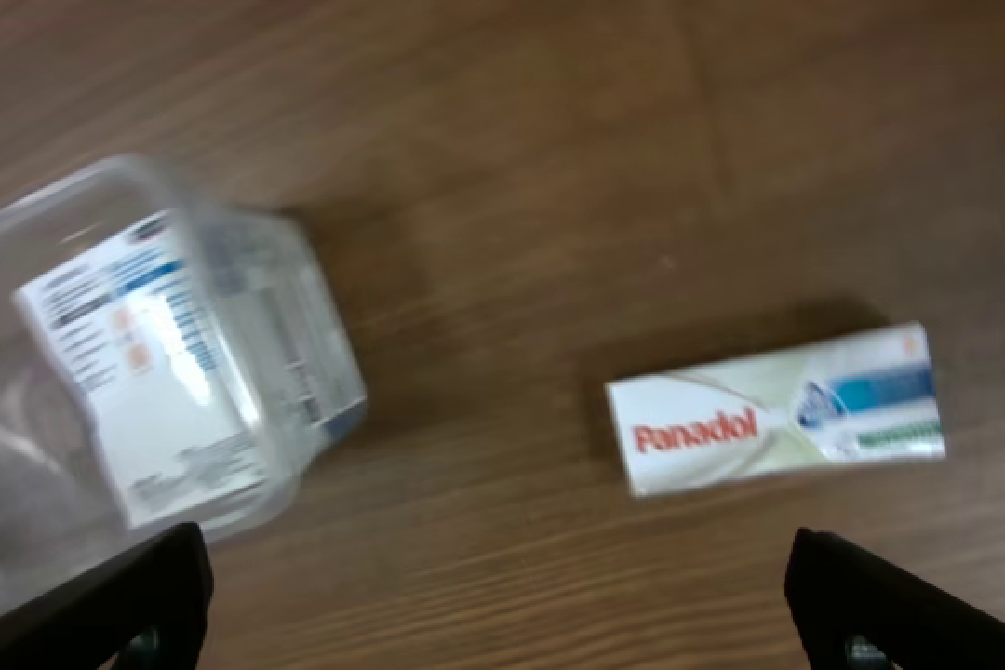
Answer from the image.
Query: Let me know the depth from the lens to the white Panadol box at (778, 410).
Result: 0.234 m
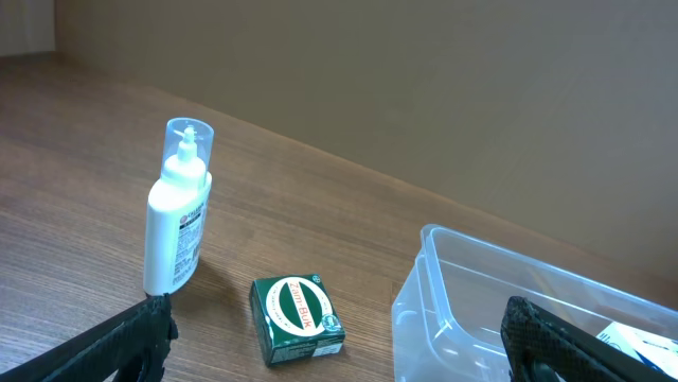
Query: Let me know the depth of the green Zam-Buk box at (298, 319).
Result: 0.265 m
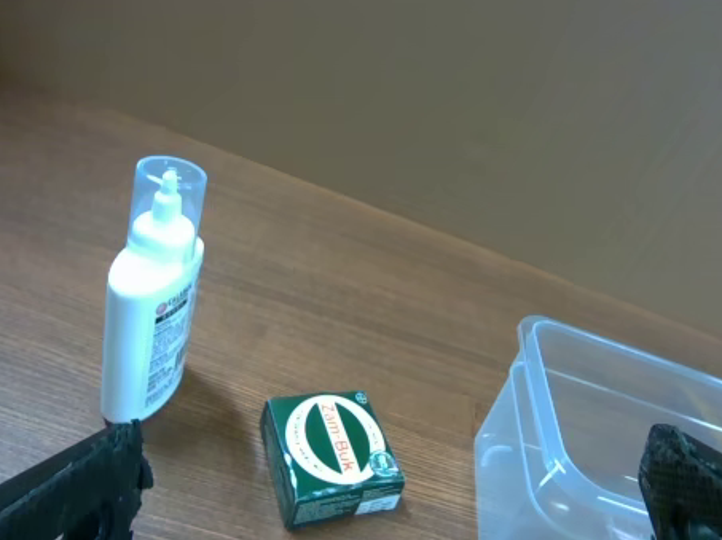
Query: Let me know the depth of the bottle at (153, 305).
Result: 0.232 m
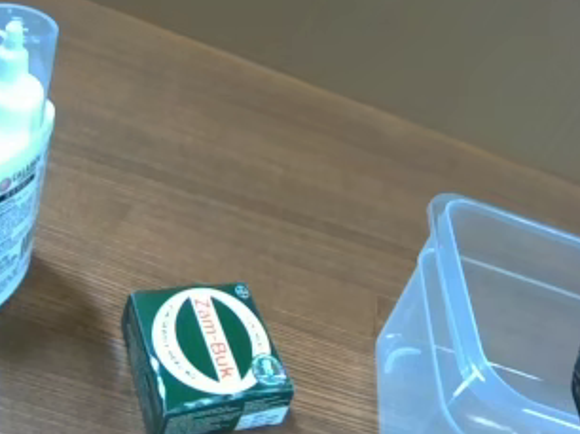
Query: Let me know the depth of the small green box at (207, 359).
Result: 0.267 m
